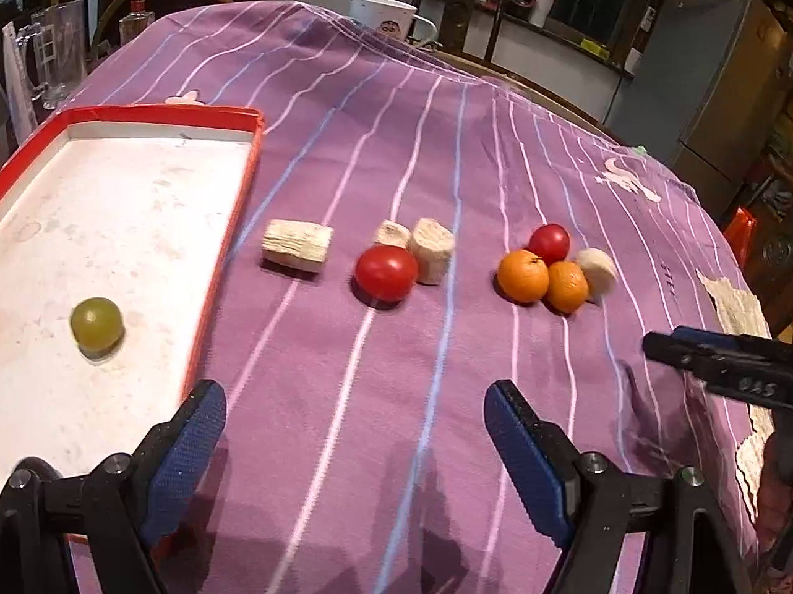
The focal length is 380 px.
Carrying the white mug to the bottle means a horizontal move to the left in the frame.
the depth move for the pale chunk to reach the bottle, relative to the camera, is farther
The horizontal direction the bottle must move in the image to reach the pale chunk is right.
